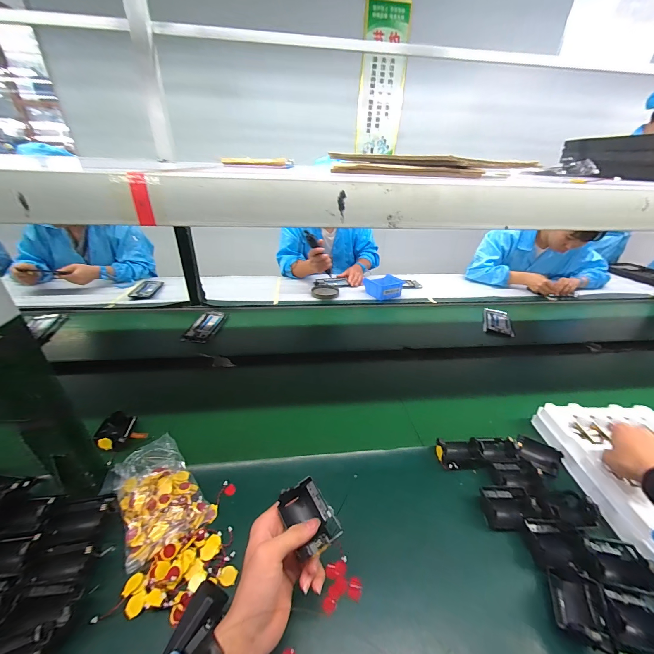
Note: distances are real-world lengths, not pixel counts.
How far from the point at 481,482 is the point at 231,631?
1.378 feet

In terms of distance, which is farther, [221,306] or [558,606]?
[221,306]

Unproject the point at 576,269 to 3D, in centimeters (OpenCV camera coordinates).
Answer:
(118.2, -27.3, 137.2)

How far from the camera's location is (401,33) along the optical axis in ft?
5.77

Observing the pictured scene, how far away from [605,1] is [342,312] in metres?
1.15

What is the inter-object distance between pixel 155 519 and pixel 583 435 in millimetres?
750

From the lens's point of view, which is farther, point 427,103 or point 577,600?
point 427,103

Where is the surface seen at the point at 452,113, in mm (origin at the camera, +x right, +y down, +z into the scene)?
(967, -1651, 2243)

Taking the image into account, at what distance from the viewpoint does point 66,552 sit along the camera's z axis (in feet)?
1.24

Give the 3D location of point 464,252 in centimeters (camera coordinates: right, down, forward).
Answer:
(109.1, -59.4, 230.8)

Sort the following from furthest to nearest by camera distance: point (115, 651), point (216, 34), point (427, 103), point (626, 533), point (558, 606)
point (427, 103) → point (216, 34) → point (626, 533) → point (558, 606) → point (115, 651)

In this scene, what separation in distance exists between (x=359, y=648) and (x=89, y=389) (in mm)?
793

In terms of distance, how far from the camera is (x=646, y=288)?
52.61 inches

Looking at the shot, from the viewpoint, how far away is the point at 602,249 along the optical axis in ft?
5.60

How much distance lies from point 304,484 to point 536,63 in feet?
4.26

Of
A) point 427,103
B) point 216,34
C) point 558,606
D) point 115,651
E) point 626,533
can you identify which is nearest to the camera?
point 115,651

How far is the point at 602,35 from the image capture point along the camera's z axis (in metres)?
0.84

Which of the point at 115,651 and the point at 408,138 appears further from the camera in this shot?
the point at 408,138

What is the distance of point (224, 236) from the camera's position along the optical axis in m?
1.10

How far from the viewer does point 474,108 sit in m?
2.21

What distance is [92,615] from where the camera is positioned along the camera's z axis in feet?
1.14

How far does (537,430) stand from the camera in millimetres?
602

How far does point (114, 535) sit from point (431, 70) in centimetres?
280.6
